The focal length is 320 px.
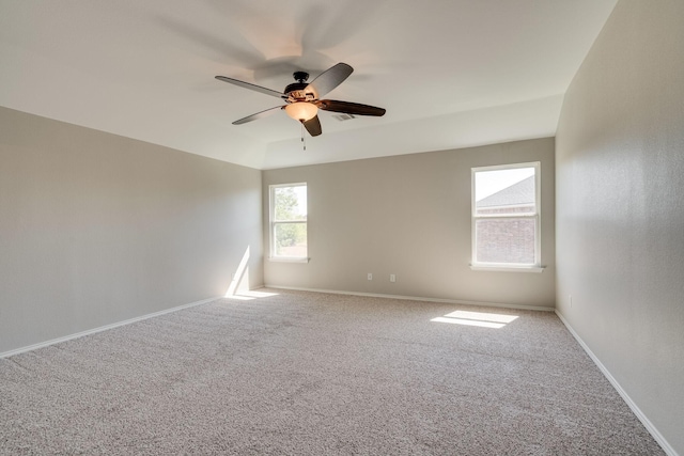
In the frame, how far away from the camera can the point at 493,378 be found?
2521 mm

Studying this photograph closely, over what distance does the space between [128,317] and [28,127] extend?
2397mm

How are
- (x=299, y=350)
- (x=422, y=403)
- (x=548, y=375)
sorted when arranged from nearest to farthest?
(x=422, y=403)
(x=548, y=375)
(x=299, y=350)

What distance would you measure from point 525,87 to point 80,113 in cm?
492

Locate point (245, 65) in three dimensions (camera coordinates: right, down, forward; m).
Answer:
(-0.90, -1.51, 2.96)

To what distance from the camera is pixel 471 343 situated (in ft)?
10.8

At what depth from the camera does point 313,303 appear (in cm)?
507

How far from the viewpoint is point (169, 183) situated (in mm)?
4664

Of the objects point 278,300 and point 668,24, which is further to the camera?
point 278,300

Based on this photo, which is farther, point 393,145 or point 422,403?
point 393,145

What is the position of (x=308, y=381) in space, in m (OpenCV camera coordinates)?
(-0.26, 1.21, 2.50)

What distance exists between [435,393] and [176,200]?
4320 mm

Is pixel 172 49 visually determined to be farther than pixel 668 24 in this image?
Yes

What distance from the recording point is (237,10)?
7.21ft

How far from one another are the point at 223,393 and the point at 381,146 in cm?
416

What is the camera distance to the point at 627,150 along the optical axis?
2.04 metres

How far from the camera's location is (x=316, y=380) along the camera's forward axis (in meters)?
2.52

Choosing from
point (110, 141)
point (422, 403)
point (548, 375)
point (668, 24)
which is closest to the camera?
point (668, 24)

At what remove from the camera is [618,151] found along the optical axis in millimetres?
2193

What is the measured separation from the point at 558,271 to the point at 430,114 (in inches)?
106

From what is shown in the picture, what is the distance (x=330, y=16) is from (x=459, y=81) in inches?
67.1

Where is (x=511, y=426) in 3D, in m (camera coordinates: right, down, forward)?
(1.01, 1.19, 1.90)

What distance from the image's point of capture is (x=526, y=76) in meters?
3.29
